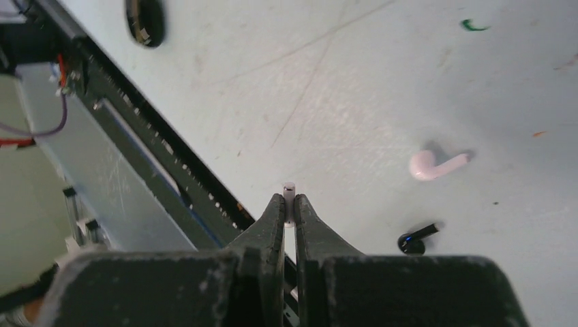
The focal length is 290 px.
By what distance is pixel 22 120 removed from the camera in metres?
0.881

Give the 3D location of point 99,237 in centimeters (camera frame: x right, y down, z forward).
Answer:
(-52.4, 20.1, 79.5)

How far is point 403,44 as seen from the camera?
167 mm

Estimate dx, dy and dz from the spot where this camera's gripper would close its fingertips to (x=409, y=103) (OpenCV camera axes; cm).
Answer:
(7.2, -5.5, 2.8)

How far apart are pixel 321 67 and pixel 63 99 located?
59.0cm

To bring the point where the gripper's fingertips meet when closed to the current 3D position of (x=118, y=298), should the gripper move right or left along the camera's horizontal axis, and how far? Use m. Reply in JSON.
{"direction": "left", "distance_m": 0.018}

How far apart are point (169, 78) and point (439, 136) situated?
11.08 inches

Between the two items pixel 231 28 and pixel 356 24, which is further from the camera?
pixel 231 28

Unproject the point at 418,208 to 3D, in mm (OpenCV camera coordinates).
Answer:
(86, 30, 198)

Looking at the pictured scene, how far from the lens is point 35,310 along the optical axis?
33.28 inches

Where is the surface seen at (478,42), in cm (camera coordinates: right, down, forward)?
(9.4, -6.1, 14.6)

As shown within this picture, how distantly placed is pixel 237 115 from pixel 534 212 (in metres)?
0.230

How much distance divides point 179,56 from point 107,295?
312 mm

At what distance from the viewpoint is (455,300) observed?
0.030 m

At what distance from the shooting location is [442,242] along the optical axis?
0.196 metres

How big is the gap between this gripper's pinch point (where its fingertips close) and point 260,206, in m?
0.163

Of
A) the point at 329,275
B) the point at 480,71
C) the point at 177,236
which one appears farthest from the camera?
the point at 177,236

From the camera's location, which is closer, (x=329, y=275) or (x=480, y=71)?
(x=329, y=275)

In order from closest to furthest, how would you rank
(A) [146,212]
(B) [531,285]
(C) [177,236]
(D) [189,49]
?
1. (B) [531,285]
2. (D) [189,49]
3. (C) [177,236]
4. (A) [146,212]

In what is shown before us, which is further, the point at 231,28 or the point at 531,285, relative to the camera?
the point at 231,28

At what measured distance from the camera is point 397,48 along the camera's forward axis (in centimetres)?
17.0

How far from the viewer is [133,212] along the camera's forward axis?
55.5 cm

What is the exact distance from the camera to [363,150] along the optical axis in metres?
0.208

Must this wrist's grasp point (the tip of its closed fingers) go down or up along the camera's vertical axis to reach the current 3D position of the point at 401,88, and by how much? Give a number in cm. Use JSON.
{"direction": "up", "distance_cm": 6.3}

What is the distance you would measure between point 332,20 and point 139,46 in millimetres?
260

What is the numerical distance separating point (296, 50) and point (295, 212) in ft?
0.453

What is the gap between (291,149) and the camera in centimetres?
25.1
